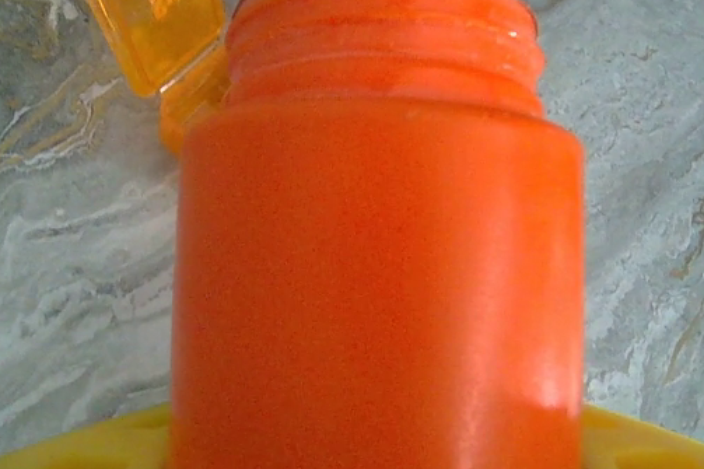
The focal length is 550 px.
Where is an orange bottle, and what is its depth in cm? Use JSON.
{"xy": [377, 394], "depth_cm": 5.4}
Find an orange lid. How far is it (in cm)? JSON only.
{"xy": [175, 55], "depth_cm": 12.2}
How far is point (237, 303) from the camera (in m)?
0.06
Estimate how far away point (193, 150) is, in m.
0.06
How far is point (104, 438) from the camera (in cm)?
7.0
